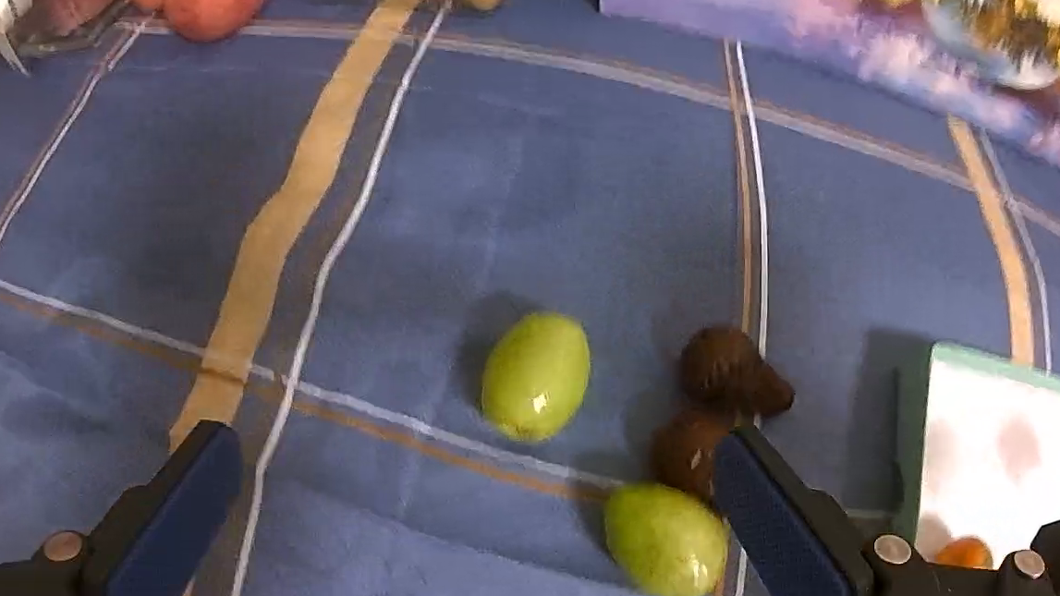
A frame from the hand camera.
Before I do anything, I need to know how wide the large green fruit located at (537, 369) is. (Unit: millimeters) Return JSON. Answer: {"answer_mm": 38}
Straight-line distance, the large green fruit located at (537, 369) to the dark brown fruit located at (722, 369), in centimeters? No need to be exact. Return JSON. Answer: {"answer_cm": 8}
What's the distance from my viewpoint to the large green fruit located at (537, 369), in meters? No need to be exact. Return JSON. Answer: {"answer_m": 0.20}
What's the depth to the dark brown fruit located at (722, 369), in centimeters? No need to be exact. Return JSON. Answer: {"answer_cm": 20}
